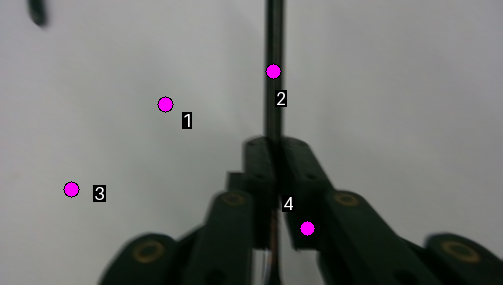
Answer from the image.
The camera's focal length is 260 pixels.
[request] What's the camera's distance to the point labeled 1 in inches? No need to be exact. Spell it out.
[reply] six inches
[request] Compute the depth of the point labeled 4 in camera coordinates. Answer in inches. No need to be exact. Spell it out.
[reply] three inches
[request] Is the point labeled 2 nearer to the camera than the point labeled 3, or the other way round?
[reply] the point labeled 2
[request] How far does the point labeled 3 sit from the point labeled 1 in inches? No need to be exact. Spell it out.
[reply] three inches
